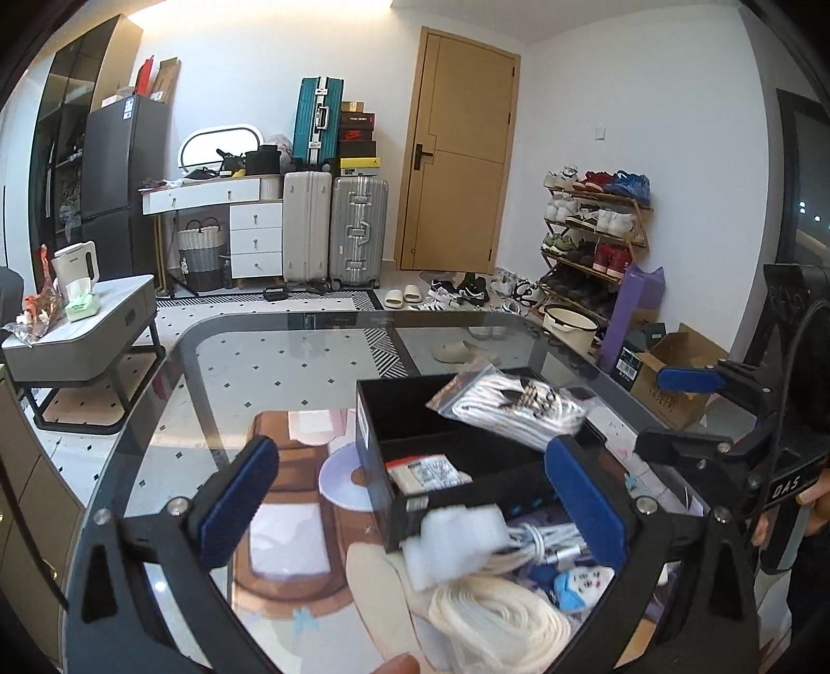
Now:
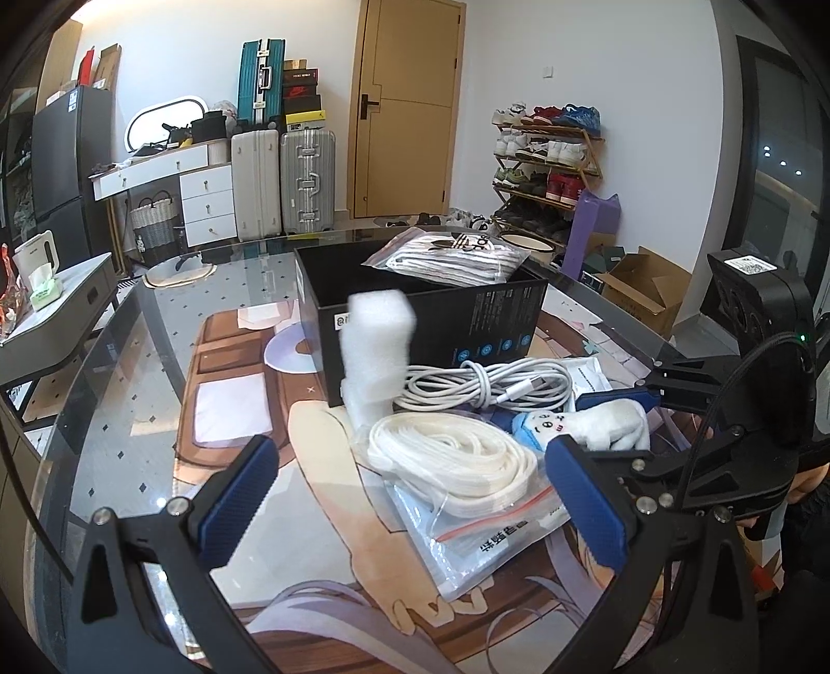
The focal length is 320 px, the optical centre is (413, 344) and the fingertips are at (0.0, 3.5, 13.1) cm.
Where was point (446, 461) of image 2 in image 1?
[499, 635]
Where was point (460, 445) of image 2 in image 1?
[511, 617]
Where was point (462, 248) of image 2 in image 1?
[531, 404]
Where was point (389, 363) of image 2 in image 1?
[474, 566]
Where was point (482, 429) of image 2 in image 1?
[529, 598]
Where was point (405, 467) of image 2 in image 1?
[465, 638]
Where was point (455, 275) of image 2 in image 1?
[521, 433]
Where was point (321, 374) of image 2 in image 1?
[379, 516]
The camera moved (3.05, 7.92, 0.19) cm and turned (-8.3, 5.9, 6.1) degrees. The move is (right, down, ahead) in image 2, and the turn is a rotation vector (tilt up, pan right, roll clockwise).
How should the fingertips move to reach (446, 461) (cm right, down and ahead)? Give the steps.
Match in image 1: (499, 635)
Lens distortion: too large to triangulate
Depth ≈ 13.1 cm
Right of the camera ≈ 1.4 cm
Down from the camera ≈ 5.0 cm
Offset = (right, down, depth) - fingertips = (1.4, 5.0, 13.1) - (0.0, 3.5, 13.1) = (1.4, 1.5, 0.0) cm
Between the fingers? maybe
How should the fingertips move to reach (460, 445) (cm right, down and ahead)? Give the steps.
Match in image 1: (511, 617)
Lens distortion: too large to triangulate
Depth ≈ 14.4 cm
Right of the camera ≈ 2.3 cm
Down from the camera ≈ 4.7 cm
Offset = (right, down, depth) - fingertips = (2.3, 4.7, 14.4) - (0.0, 3.5, 13.1) = (2.3, 1.2, 1.3) cm
Between the fingers? maybe
